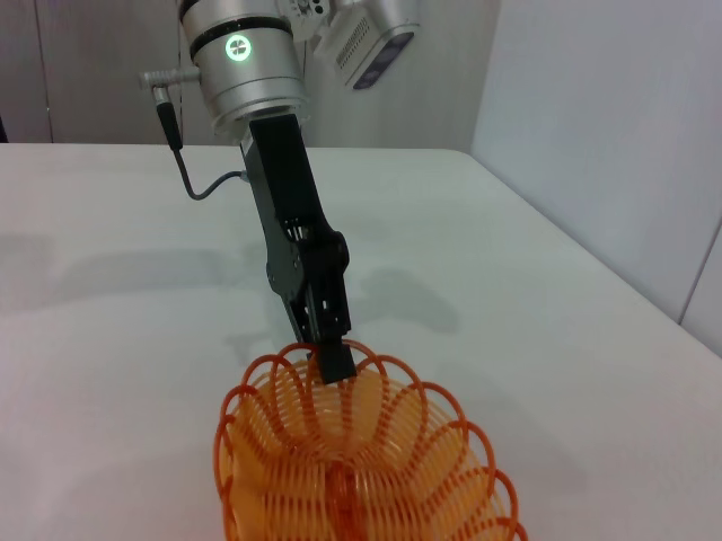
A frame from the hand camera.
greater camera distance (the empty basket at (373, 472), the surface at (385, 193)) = the surface at (385, 193)
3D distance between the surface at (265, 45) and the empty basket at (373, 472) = 22.9 centimetres
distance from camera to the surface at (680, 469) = 44.1 centimetres
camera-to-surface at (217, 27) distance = 35.1 centimetres
